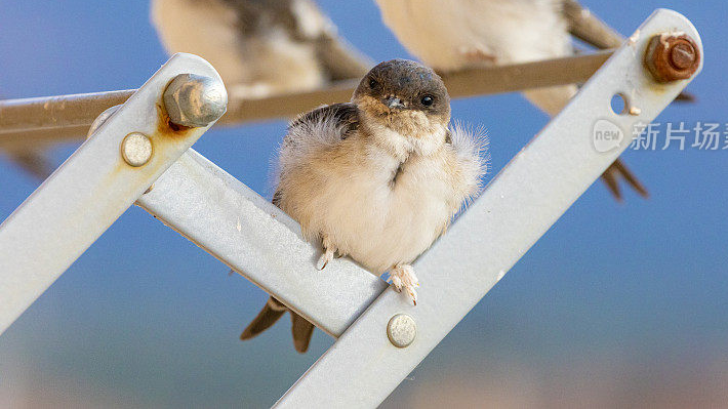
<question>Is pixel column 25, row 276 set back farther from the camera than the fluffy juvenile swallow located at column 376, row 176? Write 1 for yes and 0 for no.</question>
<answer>0</answer>
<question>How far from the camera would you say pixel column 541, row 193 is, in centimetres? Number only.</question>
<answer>29.9</answer>
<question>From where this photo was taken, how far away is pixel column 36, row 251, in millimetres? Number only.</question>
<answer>264</answer>
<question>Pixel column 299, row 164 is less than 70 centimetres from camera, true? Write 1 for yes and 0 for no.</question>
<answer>1</answer>
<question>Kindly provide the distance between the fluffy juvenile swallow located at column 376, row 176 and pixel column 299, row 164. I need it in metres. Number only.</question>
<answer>0.024</answer>
